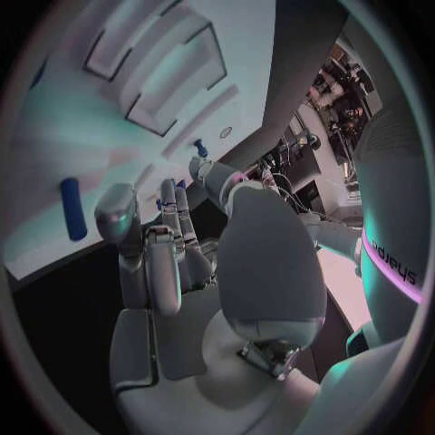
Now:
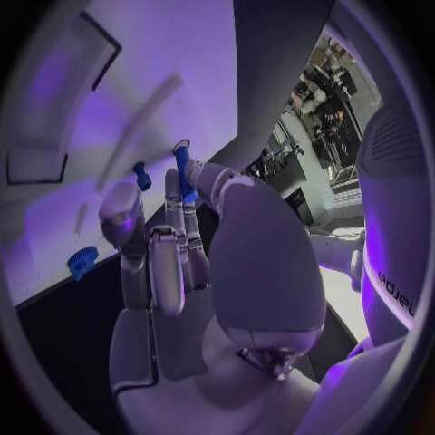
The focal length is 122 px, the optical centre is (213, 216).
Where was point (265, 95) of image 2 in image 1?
[286, 95]
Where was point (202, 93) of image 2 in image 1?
[246, 95]
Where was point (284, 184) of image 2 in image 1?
[298, 175]
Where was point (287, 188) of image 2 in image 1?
[301, 181]
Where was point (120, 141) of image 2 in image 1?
[194, 119]
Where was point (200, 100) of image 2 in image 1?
[244, 99]
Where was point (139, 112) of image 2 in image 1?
[211, 103]
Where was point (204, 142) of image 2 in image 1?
[239, 129]
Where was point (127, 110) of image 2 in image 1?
[205, 99]
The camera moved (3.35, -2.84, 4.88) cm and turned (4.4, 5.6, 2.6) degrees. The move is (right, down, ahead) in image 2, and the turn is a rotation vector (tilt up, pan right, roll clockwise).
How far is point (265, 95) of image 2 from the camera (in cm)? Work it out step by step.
Same point in image 1: (286, 95)
Lens distortion: too large to triangulate
Depth ≈ 14.2 cm
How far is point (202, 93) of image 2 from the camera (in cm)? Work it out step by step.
Same point in image 1: (246, 95)
Lens distortion: too large to triangulate
Depth ≈ 8.4 cm
